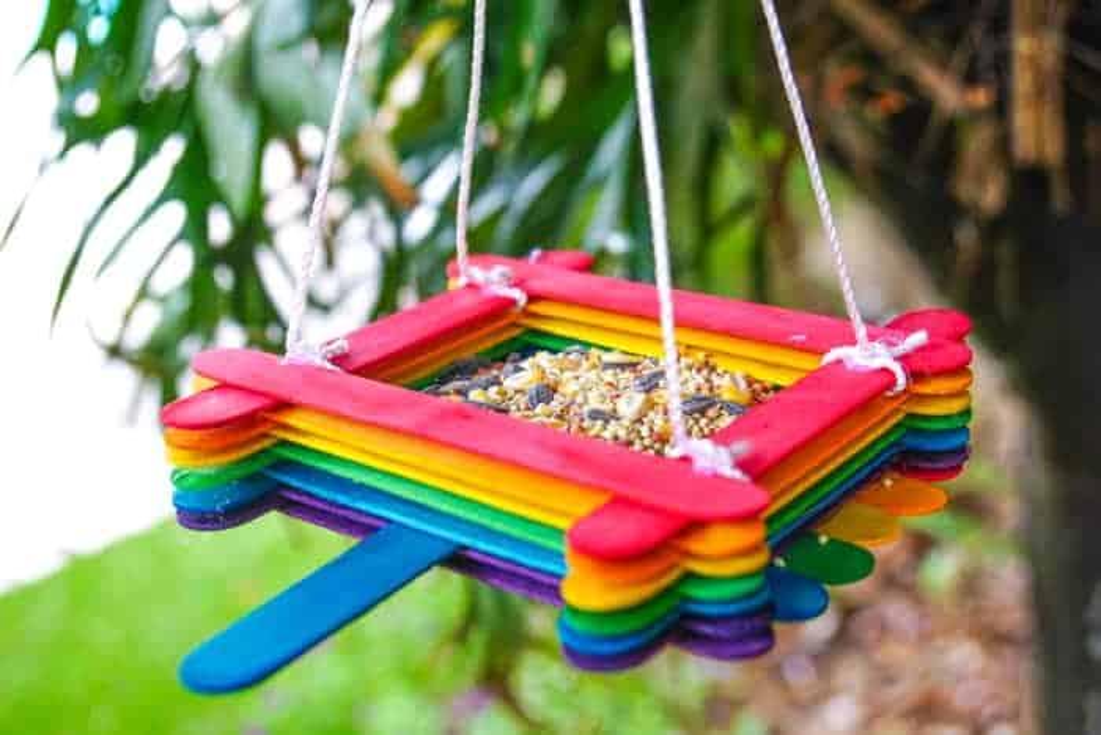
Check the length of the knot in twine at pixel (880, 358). 2.6 cm.
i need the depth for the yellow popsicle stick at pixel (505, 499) 48.4 cm.
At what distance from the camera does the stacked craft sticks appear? 47.0 cm.
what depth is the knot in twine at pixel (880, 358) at 52.4 cm.
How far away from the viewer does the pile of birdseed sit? 54.8 cm.
